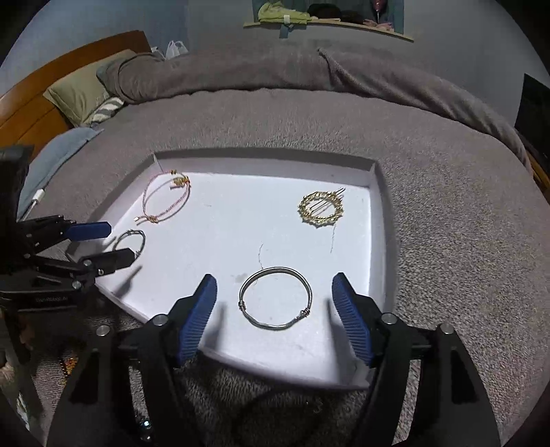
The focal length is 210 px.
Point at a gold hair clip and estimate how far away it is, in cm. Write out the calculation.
Pixel: (310, 213)
Edges: (298, 211), (342, 205)
Apparent span = √((342 - 298)² + (211 - 205)²) = 44 px
Real span ≈ 4.2 cm
Distance = focal length · real span / apparent span = 210 · 4.2 / 44 = 20.0 cm
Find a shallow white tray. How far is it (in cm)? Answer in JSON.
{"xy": [239, 224], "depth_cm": 19.3}
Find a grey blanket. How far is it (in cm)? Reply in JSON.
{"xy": [140, 78], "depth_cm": 65.4}
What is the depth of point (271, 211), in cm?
19.8
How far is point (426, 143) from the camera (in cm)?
27.8
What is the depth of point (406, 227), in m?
0.171
